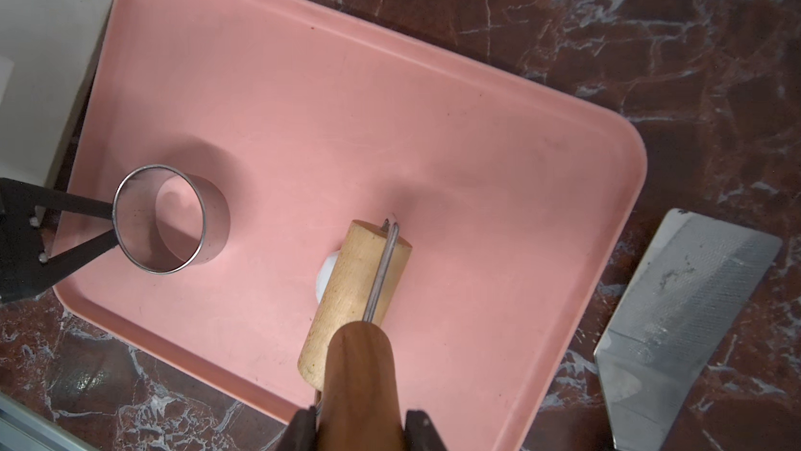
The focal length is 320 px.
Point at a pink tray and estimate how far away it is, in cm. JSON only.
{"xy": [335, 122], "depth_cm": 23.2}
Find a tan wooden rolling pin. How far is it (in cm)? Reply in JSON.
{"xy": [341, 306], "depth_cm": 18.0}
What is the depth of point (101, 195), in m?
0.26
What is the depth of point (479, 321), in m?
0.23
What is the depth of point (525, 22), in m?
0.21
